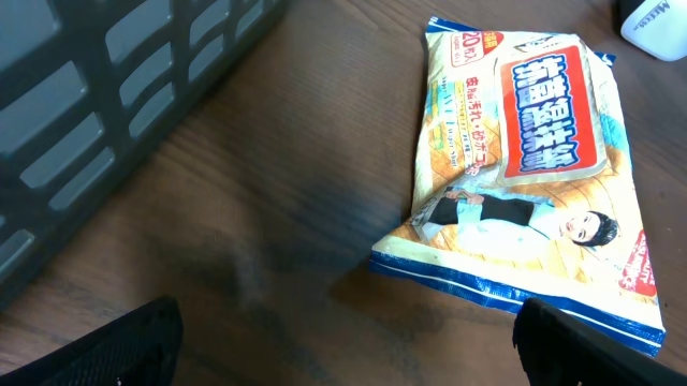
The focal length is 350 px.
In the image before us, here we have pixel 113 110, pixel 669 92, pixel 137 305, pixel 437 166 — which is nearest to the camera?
pixel 113 110

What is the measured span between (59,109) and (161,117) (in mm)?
67

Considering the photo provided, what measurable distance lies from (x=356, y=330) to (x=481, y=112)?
143 millimetres

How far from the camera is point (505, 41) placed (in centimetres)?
21.7

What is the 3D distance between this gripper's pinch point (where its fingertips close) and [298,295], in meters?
0.09

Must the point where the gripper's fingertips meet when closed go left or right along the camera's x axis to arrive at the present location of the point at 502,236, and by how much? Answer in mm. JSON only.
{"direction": "right", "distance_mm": 77}

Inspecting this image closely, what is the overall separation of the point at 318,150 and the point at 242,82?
0.209 feet

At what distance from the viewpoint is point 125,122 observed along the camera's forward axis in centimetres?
13.9

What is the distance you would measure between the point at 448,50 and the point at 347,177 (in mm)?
115

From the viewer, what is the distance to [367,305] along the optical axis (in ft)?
0.61

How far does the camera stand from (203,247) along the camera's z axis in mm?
172

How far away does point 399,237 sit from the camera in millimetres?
179

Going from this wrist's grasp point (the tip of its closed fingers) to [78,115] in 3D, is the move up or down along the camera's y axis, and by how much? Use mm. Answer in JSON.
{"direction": "up", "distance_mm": 59}

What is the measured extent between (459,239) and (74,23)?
16.3 centimetres

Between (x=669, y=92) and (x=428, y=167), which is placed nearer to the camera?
(x=428, y=167)

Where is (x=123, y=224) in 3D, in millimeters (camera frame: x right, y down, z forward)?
(-105, 15, 164)

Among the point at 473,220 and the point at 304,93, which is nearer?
the point at 473,220

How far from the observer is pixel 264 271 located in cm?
17.6

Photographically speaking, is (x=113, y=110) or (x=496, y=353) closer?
(x=113, y=110)

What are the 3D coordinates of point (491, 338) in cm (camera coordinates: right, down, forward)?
(8.4, 8.4, 20.0)

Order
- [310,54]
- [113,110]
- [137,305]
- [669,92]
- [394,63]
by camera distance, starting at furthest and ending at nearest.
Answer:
[669,92]
[394,63]
[310,54]
[137,305]
[113,110]

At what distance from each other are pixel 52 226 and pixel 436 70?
8.91 inches

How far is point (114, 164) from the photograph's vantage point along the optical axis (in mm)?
151

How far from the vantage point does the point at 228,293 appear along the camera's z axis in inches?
6.59

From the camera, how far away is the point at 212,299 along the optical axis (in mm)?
164

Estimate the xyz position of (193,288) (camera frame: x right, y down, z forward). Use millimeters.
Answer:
(-71, 45, 163)

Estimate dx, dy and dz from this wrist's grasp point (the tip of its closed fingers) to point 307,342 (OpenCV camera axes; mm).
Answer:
(-18, 39, 74)
